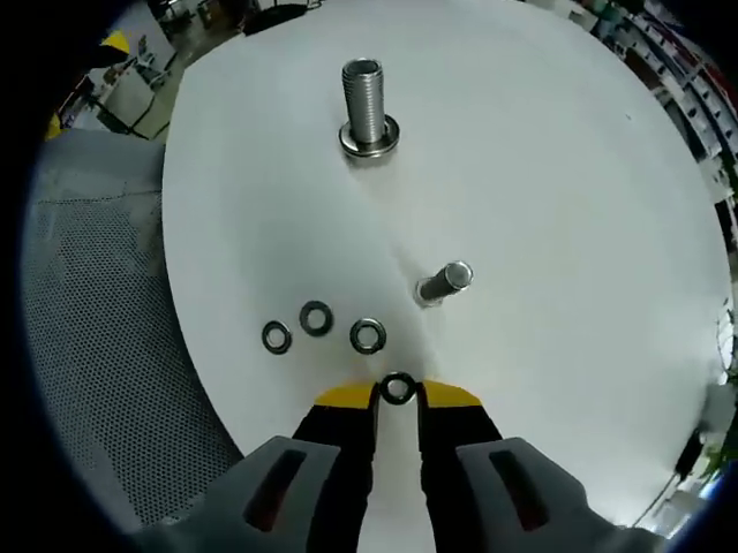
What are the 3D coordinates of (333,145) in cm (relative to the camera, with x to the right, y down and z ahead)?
(-3.5, -8.7, 14.3)

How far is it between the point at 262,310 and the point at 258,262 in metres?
0.03

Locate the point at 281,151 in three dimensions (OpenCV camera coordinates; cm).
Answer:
(-7.4, -8.7, 14.3)

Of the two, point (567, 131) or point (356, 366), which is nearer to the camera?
point (356, 366)

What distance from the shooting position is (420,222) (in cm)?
13.4

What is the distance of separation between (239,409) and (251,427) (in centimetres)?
1.4

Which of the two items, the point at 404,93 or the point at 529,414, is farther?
the point at 404,93

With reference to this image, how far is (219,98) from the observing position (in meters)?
0.16

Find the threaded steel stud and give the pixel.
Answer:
[367, 106]

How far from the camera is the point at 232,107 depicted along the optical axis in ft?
0.51

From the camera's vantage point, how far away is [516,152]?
0.14 meters

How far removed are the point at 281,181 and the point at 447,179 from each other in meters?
0.10

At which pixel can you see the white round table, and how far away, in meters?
(554, 173), 0.141 meters

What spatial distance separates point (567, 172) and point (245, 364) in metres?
0.27

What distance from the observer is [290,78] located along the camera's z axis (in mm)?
159

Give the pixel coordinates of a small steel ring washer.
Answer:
(398, 387)

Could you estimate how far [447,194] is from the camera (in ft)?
0.45

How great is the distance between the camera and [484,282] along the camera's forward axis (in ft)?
0.42

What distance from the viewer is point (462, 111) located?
14.9 cm
